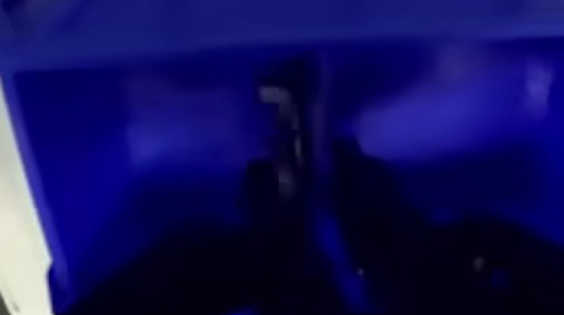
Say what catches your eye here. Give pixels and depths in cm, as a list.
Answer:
- blue bin [87, 35]: 11.0 cm

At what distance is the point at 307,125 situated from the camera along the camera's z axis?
0.577 feet

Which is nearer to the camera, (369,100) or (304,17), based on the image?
(304,17)

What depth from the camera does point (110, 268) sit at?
188mm

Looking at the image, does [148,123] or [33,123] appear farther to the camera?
[148,123]

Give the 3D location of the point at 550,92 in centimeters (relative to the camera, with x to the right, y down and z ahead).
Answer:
(8.5, -1.9, 18.5)

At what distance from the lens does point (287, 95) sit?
0.560 feet

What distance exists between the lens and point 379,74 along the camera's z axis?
0.18 metres

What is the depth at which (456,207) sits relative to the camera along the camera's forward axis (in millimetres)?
203

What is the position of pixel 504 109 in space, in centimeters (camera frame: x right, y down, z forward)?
(7.1, -1.4, 19.3)

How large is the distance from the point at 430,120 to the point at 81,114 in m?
0.10

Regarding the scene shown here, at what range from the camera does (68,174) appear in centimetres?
16.6

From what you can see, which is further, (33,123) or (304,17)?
(33,123)

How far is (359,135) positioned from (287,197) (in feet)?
0.17

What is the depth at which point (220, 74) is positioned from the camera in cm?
18.2

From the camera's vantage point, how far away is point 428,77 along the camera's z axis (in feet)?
0.61

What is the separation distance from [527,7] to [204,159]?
116mm
